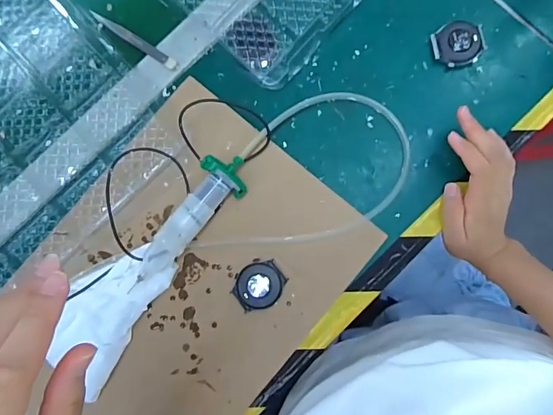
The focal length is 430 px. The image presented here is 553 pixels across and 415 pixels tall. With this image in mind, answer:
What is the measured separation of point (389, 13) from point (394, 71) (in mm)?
63

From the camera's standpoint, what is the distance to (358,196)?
1.404 feet

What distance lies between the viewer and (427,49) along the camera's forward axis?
441 mm

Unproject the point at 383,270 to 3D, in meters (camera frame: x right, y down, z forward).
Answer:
(0.105, 0.062, 0.420)

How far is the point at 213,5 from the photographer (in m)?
0.442

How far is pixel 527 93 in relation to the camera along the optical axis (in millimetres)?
428

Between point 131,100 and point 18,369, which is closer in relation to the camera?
point 18,369

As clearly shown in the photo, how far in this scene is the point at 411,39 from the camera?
0.443 metres

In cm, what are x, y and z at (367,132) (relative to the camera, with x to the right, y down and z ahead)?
(9.3, -7.7, 43.6)

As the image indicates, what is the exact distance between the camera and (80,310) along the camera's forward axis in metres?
0.406

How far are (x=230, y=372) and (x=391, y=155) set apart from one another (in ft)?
0.869

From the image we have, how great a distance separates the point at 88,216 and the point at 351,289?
0.271 metres

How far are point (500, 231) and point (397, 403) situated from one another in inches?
9.21

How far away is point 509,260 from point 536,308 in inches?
1.99

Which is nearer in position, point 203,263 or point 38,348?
point 38,348

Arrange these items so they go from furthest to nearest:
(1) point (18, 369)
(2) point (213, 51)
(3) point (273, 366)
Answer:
(2) point (213, 51) > (3) point (273, 366) > (1) point (18, 369)

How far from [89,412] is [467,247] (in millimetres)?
389

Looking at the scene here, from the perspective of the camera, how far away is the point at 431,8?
44.6cm

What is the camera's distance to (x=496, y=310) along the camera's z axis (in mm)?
482

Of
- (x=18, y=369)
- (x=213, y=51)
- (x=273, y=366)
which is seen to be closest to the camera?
(x=18, y=369)

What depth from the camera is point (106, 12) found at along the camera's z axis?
0.467 meters

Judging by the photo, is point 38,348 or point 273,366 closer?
point 38,348

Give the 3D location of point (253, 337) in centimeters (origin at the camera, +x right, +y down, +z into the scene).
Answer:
(-2.2, 12.5, 41.0)
